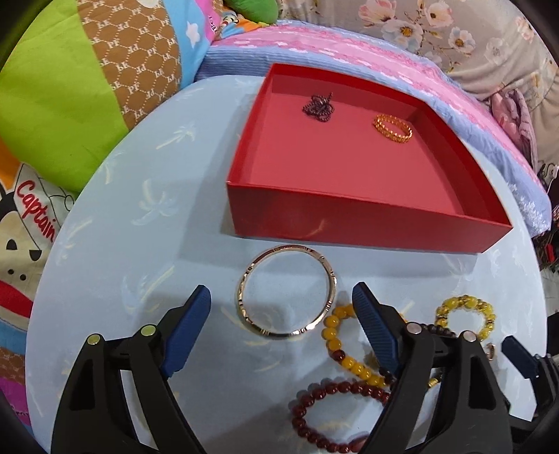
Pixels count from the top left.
How far does the camera sit from the red box at [349, 224] (mm)? Roughly is fine.
approx. 118 mm
Estimate the camera's range to the surface at [253, 269]. Use mm. Roughly is fine.
approx. 131 mm
From where this photo was taken, how far away is the tabletop at [140, 244] (mm)? Roughly is fine.
approx. 130 mm
Which lies at a shorter distance from the camera: the surface at [318, 297] or the surface at [172, 317]?
the surface at [172, 317]
depth from camera for the surface at [188, 238]
Use mm. Roughly is fine.
approx. 138 mm
What's the z-distance of the surface at [402, 344] from the camera (mm)? Roughly is fine.
approx. 63 mm
Compute the depth of the surface at [413, 251] in camera coordinates. Use mm. Roughly is fine.
approx. 146 mm
What is the direct line distance between the tabletop at [140, 244] and the red box at [349, 224] (mm)? Roughly is fine.
approx. 141 mm
